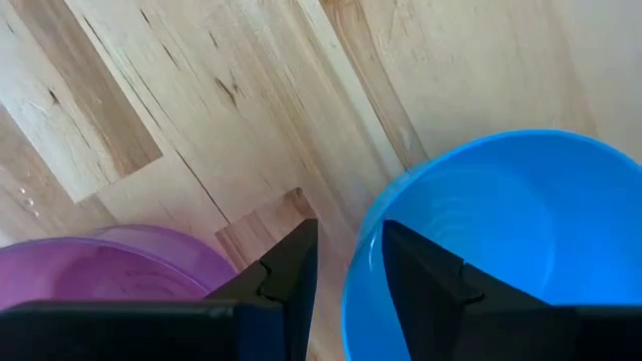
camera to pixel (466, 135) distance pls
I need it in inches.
5.1 in
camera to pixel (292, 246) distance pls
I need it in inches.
3.3 in
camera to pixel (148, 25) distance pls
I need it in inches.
4.5 in
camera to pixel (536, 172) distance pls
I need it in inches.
5.1 in
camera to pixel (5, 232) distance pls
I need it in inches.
5.1 in
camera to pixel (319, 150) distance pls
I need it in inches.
5.0 in
